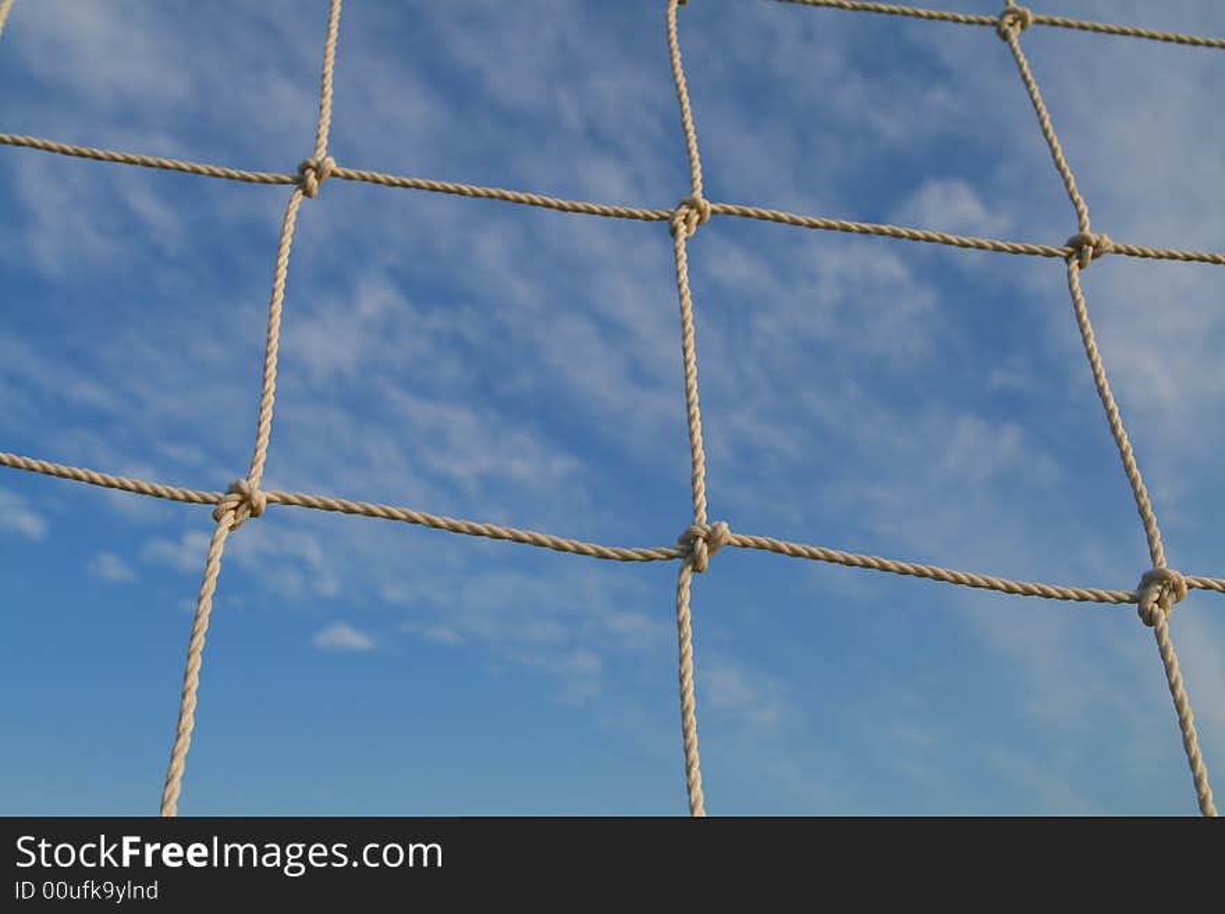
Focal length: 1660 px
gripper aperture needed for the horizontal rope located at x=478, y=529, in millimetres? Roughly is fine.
3 mm
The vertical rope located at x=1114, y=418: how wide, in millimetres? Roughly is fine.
3 mm
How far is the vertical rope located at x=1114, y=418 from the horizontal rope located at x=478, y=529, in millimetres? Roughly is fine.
201 mm
